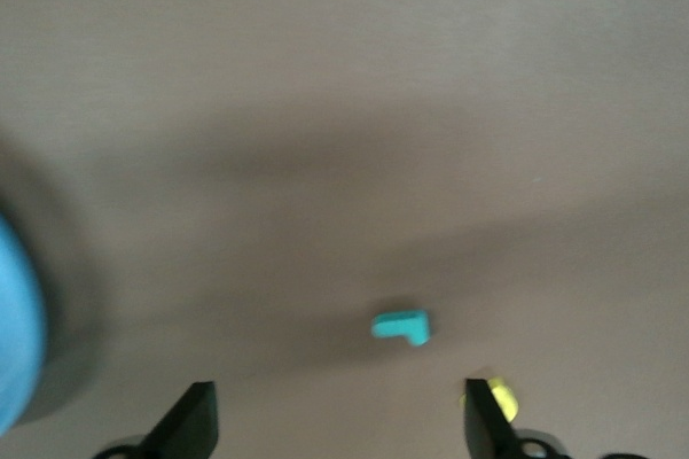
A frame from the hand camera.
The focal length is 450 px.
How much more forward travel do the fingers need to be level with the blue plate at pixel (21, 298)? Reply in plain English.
4.3 cm in the pointing direction.

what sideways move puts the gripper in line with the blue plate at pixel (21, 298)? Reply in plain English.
Around 15.2 cm to the left.

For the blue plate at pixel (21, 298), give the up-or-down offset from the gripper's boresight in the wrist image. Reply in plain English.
Roughly 2.4 cm up.

